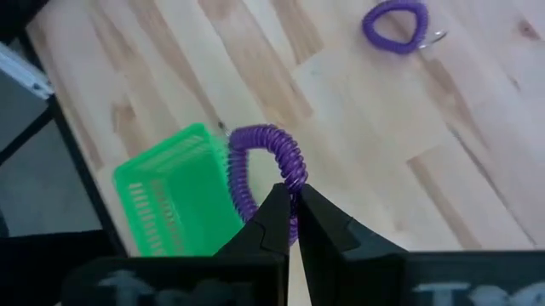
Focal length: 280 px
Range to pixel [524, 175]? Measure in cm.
I'd say 21.3 centimeters.
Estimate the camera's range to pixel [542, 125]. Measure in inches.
Estimated at 8.2 inches.
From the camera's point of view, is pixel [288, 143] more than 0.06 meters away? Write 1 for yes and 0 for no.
1
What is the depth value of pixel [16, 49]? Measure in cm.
38.6 centimeters from the camera.
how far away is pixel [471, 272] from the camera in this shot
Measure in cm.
Looks like 3.4 centimeters.
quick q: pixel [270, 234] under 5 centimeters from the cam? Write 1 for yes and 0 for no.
0
